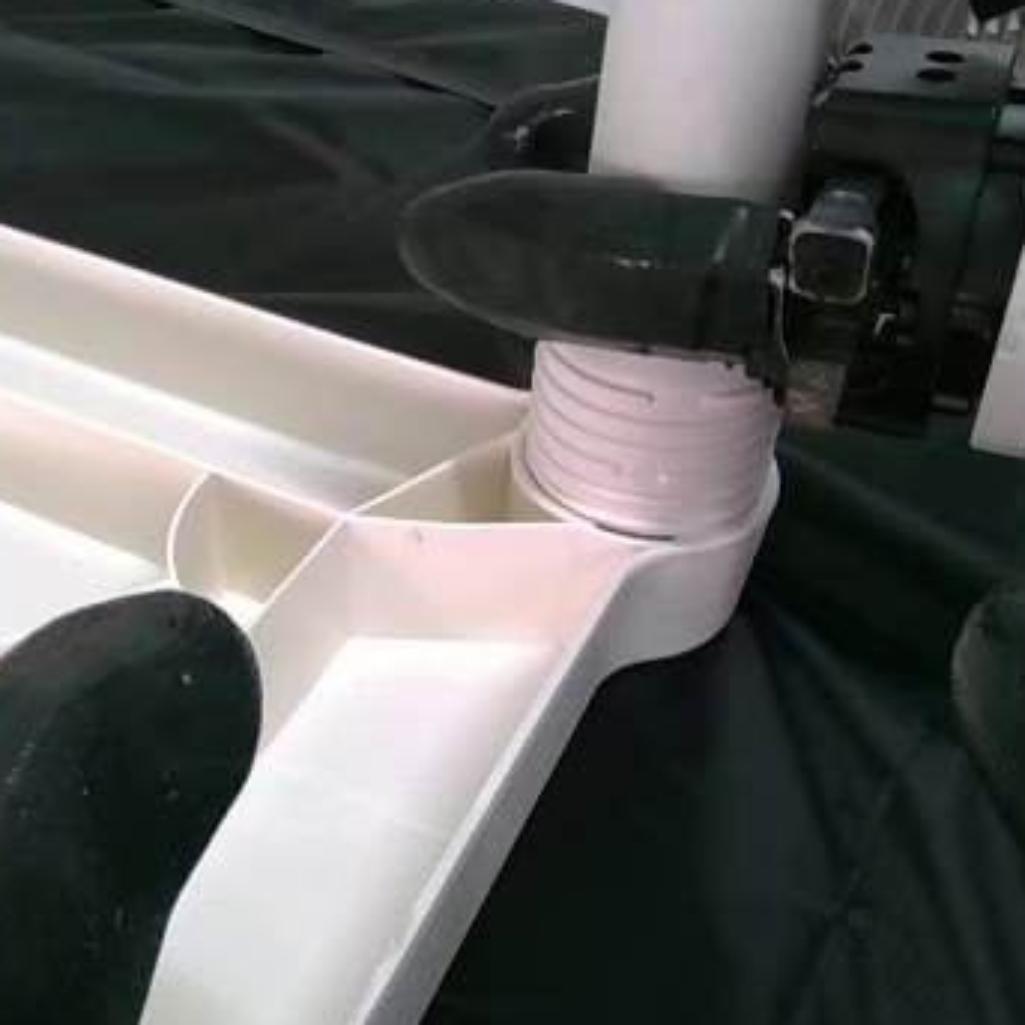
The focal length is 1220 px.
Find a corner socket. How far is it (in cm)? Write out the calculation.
Location: (646, 455)
Endpoints: (525, 430), (771, 460)
Span in pixels = √((771 - 525)² + (460 - 430)²) = 248 px
True span ≈ 4.7 cm
Depth = focal length × true span / span in pixels = 1220 × 4.7 / 248 = 23.1 cm
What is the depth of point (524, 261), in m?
0.185
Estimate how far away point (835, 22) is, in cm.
18.8
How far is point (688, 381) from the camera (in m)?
0.210
